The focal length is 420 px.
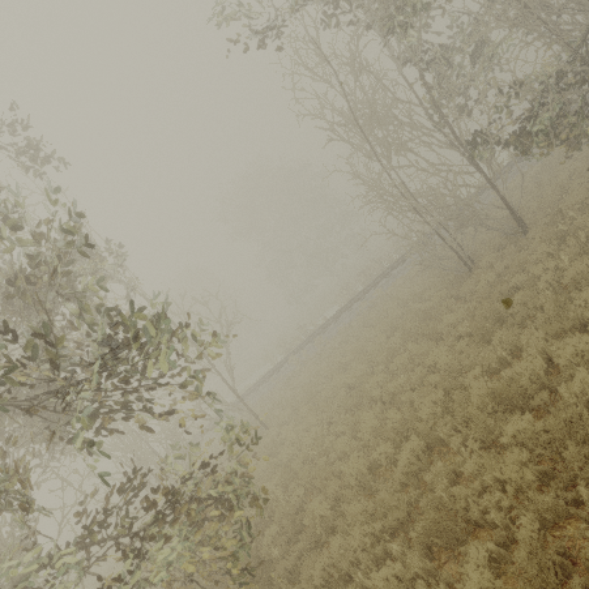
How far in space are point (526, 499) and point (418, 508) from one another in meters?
2.08

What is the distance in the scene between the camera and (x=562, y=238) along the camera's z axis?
39.0 ft

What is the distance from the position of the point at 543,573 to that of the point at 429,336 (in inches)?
336

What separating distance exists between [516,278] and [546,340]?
10.9 ft

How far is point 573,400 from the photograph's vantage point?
6.24 metres

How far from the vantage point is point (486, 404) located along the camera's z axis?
7.62m

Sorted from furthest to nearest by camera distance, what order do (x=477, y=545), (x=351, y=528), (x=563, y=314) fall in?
(x=563, y=314) > (x=351, y=528) > (x=477, y=545)

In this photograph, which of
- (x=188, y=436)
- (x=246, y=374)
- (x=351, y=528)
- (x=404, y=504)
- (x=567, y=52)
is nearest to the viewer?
(x=404, y=504)

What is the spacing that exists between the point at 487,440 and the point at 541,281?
457 cm

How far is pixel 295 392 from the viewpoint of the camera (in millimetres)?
19690

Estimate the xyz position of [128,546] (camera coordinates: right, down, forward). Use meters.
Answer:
(-2.77, 4.21, 6.47)

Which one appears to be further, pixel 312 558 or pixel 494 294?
pixel 494 294

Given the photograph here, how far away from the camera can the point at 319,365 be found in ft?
67.6

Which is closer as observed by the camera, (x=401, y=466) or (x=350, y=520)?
(x=350, y=520)

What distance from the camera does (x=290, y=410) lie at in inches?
662

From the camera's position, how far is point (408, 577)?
5456 mm

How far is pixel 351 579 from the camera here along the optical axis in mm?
6623

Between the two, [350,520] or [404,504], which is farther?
[350,520]

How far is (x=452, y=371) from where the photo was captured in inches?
395
